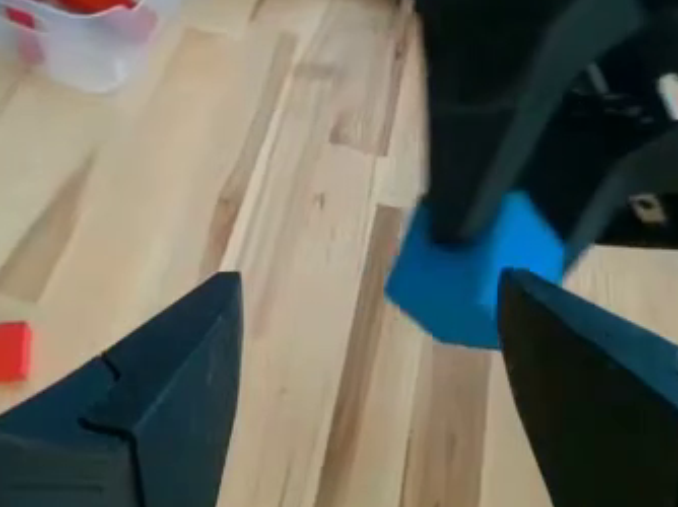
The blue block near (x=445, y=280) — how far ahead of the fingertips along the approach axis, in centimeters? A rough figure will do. roughly 4 cm
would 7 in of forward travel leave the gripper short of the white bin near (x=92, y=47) yes
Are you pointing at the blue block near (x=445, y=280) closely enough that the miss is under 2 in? yes
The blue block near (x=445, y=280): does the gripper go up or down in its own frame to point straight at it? down
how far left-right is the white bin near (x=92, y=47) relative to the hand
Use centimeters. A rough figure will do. 16 cm to the left
